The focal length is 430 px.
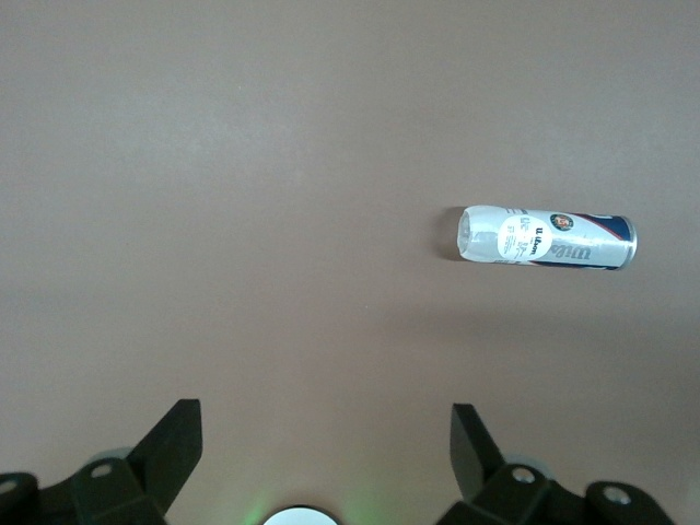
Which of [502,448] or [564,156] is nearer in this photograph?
[564,156]

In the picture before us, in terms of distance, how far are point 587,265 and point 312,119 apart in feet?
1.358

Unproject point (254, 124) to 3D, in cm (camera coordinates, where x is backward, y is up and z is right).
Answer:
(-57.3, 19.4, -13.4)

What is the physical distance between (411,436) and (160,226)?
49.2 centimetres

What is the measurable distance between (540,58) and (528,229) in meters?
0.234

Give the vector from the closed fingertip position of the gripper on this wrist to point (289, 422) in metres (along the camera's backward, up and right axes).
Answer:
(-0.492, -0.179, -0.089)

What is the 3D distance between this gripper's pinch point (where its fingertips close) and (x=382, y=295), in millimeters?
459

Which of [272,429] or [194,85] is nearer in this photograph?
[194,85]

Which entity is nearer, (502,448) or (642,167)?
(642,167)

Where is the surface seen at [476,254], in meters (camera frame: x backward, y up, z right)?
(-0.548, 0.017, 0.159)

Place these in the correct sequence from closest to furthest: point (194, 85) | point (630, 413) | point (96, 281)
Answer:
1. point (194, 85)
2. point (96, 281)
3. point (630, 413)

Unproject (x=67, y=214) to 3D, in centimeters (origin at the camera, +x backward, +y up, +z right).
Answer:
(-59.4, 7.4, -40.5)

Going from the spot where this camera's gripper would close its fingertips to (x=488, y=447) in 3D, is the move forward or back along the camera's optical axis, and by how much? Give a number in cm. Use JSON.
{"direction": "back", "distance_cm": 4.4}

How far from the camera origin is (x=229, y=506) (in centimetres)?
68.5

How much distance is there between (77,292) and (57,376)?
14.0cm

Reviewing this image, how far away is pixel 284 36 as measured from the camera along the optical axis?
55.3 cm

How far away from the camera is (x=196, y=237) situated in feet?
1.974

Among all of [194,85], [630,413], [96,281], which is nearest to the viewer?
[194,85]

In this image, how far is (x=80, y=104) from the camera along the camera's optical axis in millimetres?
567

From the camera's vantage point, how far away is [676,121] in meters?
0.577

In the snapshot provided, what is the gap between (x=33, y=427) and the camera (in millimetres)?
656

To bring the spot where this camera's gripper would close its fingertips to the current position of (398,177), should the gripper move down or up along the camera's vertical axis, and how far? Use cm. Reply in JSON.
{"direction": "up", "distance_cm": 18.6}

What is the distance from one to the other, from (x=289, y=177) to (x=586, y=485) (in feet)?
2.204

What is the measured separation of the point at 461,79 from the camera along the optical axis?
1.853ft

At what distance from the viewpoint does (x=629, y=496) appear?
0.095 meters

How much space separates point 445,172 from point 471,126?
70 mm

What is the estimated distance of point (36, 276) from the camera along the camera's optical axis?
611 millimetres
